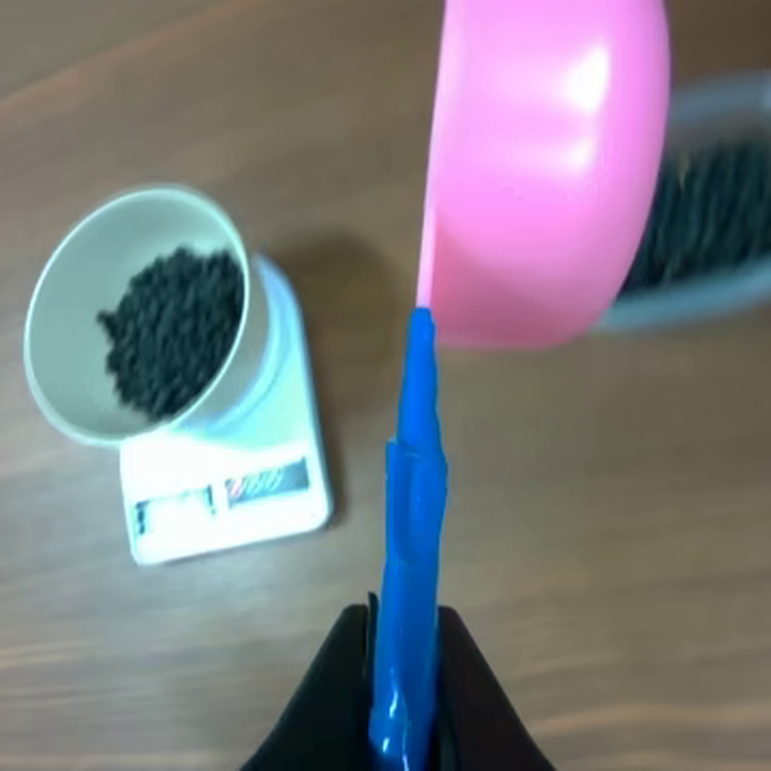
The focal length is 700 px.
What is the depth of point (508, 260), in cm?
10.0
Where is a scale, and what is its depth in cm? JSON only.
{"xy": [223, 482], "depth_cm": 48.3}
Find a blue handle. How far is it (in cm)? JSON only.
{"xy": [418, 470], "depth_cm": 7.1}
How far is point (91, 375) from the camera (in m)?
0.485
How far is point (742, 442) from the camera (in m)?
0.407
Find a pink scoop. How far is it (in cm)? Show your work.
Location: (551, 93)
Edges: (429, 161), (653, 181)
Span in pixels = √((653 − 429)² + (181 − 161)²) = 225 px
Physical span ≈ 3.2 cm
Depth = focal length × physical span / span in pixels = 700 × 3.2 / 225 = 10.0 cm
